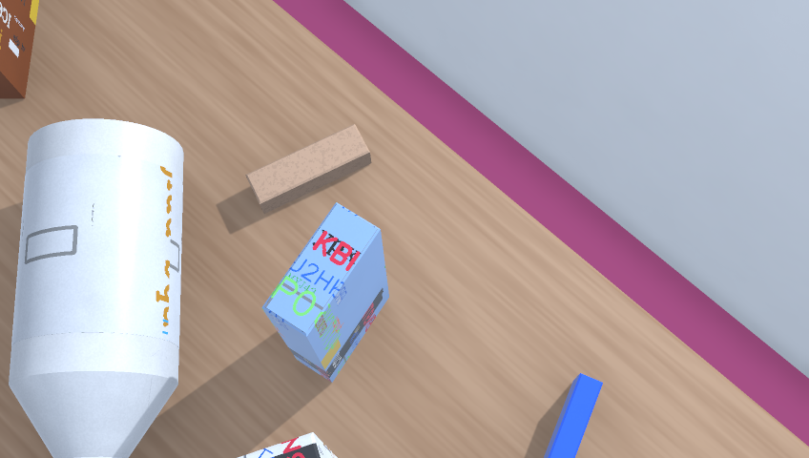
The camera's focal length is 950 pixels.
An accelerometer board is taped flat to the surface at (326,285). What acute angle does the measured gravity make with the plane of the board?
90 deg.
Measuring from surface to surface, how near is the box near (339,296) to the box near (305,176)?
44 millimetres.
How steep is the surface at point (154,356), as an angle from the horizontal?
59 deg.
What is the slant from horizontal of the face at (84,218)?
7 deg.
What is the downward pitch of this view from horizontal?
72 deg.
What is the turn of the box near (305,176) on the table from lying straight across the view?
27 deg.
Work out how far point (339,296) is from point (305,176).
105 millimetres.
